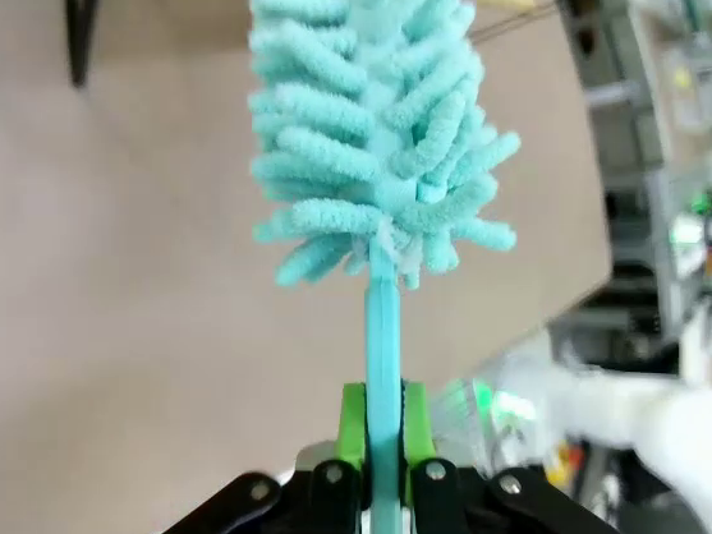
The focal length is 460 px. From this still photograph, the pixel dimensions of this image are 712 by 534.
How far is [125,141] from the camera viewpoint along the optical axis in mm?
355

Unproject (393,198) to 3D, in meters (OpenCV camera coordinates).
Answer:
(0.009, -0.017, 0.115)

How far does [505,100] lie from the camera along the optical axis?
0.642 metres

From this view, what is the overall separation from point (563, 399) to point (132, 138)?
2.444 ft

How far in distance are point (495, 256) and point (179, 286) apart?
425mm

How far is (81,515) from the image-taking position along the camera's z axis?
1.009 feet

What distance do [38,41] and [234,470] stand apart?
435 millimetres

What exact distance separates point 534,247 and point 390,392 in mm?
625

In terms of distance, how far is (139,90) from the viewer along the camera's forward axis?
0.361 meters

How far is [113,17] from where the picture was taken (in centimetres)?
34.0

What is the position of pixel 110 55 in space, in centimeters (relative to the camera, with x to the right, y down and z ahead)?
(-21.7, -19.1, 34.2)

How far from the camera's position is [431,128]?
0.112 metres

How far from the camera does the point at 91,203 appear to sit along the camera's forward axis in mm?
337

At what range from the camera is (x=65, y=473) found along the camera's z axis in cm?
30.6

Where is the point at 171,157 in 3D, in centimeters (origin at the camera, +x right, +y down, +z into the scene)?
(-16.2, -9.8, 37.9)

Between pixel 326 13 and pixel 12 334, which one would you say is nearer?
pixel 326 13

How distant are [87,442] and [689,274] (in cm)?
176.8

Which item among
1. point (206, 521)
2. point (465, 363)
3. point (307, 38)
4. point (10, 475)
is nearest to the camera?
point (206, 521)

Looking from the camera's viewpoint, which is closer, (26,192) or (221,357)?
(26,192)

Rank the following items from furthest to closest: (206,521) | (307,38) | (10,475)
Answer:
1. (10,475)
2. (307,38)
3. (206,521)

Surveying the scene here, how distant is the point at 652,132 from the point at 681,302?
589mm

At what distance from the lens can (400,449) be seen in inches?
4.60

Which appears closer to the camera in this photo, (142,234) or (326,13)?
(326,13)
